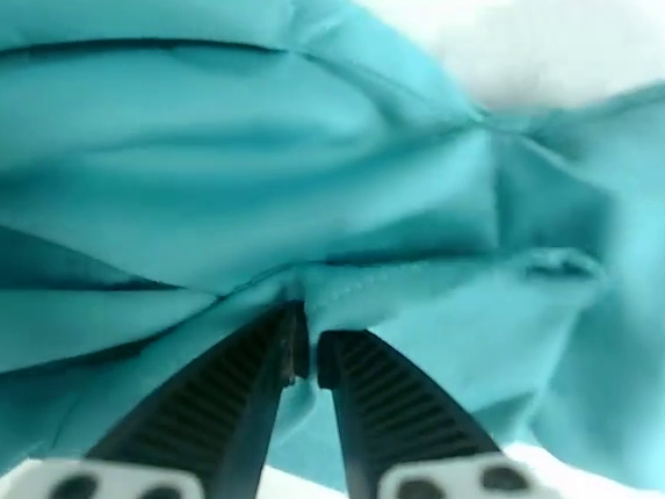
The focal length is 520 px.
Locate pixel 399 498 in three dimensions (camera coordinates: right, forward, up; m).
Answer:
(0.009, 0.074, -0.035)

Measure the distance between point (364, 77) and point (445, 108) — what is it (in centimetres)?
2.1

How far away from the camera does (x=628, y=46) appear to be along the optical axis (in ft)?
0.406

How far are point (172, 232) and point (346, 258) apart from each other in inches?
1.74

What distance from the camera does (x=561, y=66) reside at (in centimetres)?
12.6

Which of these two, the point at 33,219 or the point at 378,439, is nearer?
the point at 378,439

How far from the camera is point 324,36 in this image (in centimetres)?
11.8

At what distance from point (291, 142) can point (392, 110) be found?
1.00 inches

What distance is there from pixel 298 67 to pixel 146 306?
0.070 m

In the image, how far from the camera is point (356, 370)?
0.363 ft

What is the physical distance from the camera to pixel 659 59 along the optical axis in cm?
12.5

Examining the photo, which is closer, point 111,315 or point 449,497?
point 449,497

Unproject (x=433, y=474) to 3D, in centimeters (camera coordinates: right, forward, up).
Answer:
(1.5, 7.7, -3.3)

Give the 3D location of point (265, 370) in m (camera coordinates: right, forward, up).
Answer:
(-0.014, 0.108, -0.025)

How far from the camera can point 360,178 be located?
12.9 centimetres

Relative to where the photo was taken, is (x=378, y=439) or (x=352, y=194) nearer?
(x=378, y=439)

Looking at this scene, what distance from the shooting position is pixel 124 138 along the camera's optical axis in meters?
0.119

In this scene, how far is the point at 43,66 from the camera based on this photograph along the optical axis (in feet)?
0.377

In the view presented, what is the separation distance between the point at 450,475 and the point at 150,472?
0.043 metres

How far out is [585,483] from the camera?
17.6cm
